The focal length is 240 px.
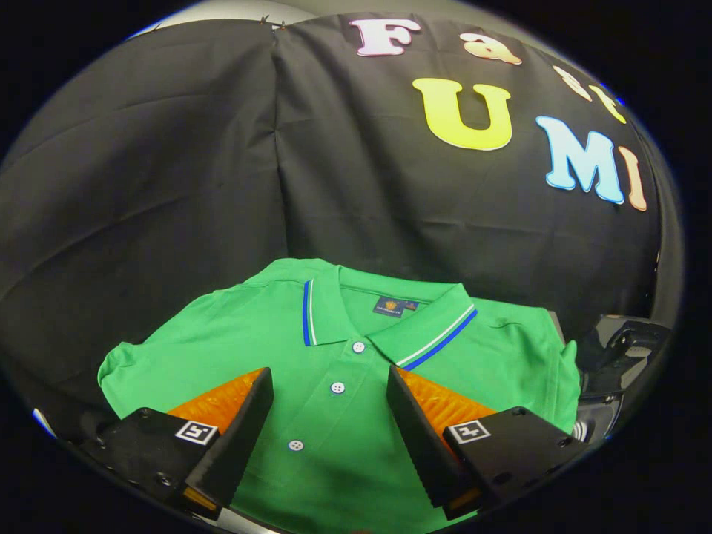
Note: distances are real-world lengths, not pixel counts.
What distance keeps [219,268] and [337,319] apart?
513mm

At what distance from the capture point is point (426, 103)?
0.560 m

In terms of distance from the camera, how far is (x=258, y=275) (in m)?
0.301

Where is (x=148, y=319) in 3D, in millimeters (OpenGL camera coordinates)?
(-506, -143, -423)

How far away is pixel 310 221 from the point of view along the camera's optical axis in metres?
0.743

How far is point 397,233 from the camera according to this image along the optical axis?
74.5 cm

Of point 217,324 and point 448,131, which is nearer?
point 217,324

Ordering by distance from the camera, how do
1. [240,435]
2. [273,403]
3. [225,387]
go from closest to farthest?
[240,435], [225,387], [273,403]

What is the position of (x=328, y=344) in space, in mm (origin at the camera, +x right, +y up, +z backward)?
(-21, -69, -180)

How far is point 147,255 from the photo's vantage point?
1.327 feet

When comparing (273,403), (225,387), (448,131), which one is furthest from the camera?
(448,131)

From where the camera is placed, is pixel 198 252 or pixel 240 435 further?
pixel 198 252

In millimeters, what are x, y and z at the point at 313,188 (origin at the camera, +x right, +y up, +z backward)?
(-126, 277, -702)

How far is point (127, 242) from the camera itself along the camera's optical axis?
0.354m

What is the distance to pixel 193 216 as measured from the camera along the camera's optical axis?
19.21 inches

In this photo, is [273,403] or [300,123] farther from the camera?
[300,123]

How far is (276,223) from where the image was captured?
0.711 meters

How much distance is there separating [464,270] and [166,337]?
0.768 m

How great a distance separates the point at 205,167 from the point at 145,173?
0.165m

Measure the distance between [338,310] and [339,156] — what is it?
62.0cm

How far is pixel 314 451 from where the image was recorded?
93 millimetres

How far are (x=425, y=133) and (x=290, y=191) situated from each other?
18.22 inches

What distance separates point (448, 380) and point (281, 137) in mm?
788
